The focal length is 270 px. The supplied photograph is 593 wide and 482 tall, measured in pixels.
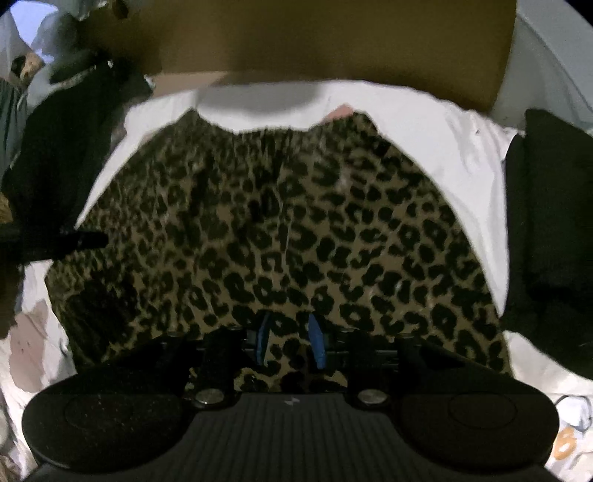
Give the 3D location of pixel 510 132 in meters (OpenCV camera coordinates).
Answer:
(0.275, -0.155, 0.247)

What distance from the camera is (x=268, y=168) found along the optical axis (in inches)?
10.66

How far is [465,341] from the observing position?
0.581 ft

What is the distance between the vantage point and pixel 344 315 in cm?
20.9

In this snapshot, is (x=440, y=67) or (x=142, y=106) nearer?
(x=440, y=67)

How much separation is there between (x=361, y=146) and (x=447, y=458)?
271 millimetres

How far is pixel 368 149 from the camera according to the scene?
0.846 ft

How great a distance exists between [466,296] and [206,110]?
41.8 cm

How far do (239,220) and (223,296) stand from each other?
0.226 ft

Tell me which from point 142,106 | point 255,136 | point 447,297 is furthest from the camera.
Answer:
point 142,106

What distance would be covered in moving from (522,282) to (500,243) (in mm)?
44

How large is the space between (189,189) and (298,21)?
0.908 ft

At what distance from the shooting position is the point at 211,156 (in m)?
0.297

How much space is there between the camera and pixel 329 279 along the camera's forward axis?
225mm

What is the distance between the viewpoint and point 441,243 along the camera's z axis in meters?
0.209

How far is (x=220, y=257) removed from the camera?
0.804 feet

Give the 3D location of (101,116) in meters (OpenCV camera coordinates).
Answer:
(-0.369, -0.263, 0.384)

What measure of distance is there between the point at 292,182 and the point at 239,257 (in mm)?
85

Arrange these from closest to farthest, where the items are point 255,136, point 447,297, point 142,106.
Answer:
point 447,297, point 255,136, point 142,106

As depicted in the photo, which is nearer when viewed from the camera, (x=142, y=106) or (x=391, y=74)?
(x=391, y=74)

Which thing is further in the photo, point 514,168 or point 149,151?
point 149,151

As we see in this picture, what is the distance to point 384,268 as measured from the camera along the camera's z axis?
217mm

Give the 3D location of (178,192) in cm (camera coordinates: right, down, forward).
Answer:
(-13.6, -7.2, 29.7)
